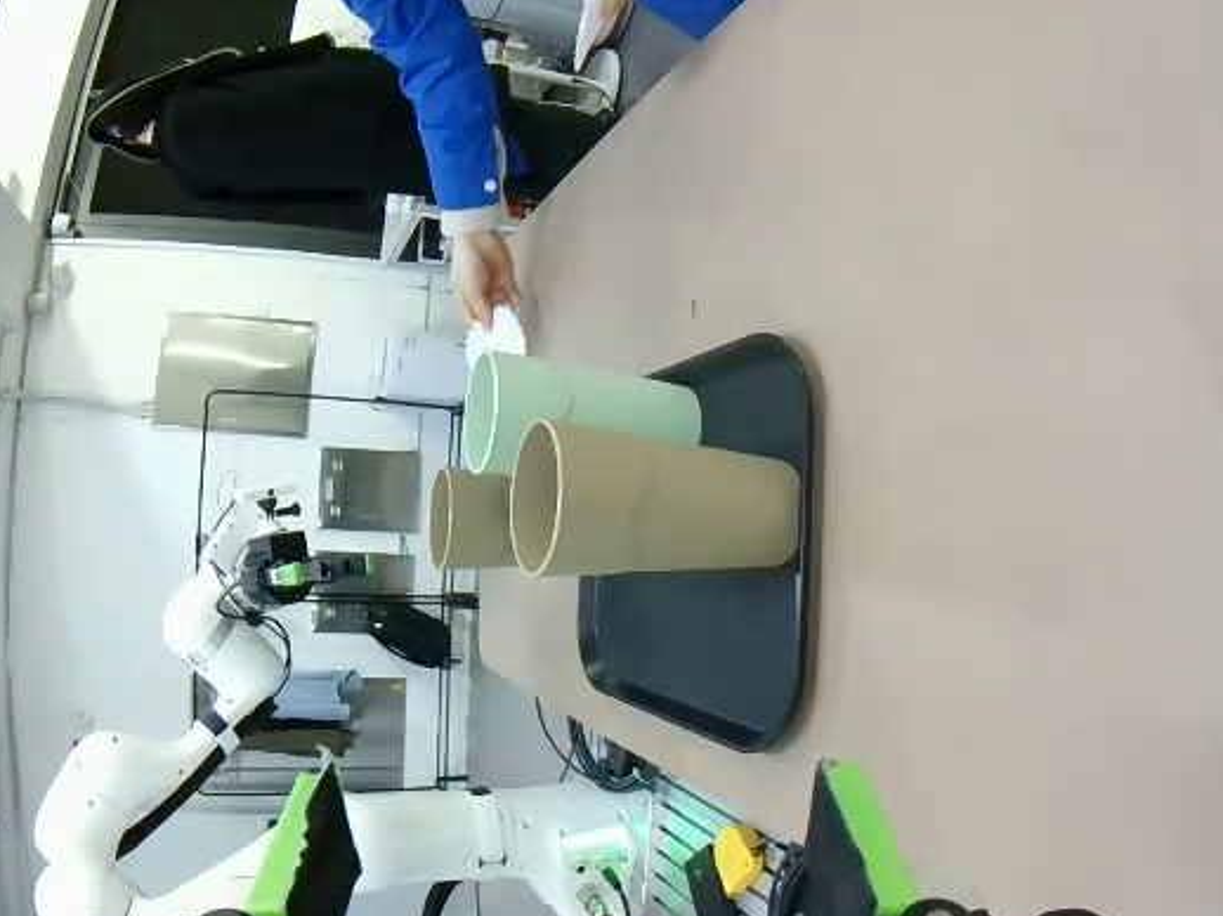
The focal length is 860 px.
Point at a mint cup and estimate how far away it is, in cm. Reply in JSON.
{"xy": [518, 390], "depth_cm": 54.6}
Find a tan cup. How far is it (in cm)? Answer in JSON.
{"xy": [600, 501], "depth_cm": 43.0}
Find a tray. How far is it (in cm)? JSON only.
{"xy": [702, 650], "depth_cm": 59.9}
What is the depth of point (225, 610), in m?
1.007
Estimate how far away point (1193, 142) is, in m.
0.238
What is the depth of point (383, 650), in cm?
426.5
